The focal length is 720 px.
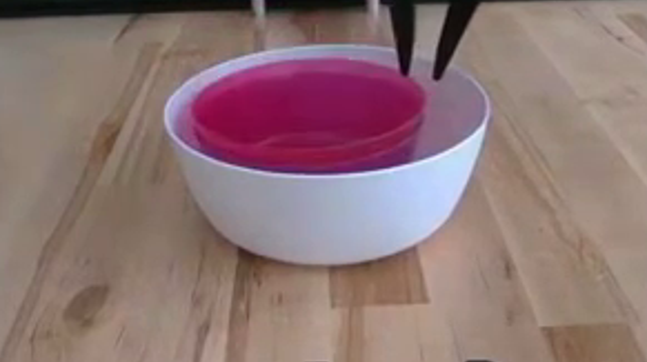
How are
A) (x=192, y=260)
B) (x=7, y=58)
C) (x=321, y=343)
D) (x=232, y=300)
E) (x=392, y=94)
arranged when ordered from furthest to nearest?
(x=7, y=58), (x=392, y=94), (x=192, y=260), (x=232, y=300), (x=321, y=343)

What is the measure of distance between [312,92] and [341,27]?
25.2 cm

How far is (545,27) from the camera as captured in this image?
644 mm

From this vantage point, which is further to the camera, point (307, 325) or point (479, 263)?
point (479, 263)

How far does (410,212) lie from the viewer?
32.8cm

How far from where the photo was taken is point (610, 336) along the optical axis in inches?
11.68

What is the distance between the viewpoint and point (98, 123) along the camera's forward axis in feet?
1.65

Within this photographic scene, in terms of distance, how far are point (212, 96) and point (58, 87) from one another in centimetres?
22.1

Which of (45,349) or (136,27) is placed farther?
(136,27)

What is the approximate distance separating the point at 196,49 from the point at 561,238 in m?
0.37

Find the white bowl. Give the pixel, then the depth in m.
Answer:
(325, 187), 0.308 m

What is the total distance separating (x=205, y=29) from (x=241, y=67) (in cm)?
27.2

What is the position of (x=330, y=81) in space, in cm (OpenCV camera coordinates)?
(0.4, -5.6, 42.6)

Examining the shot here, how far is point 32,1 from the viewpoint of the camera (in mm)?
728

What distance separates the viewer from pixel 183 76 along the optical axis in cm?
57.3

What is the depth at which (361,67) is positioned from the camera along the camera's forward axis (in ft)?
1.38

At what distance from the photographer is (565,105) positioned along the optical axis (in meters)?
0.50

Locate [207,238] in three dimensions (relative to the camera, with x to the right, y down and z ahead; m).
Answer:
(-0.059, 0.030, 0.373)
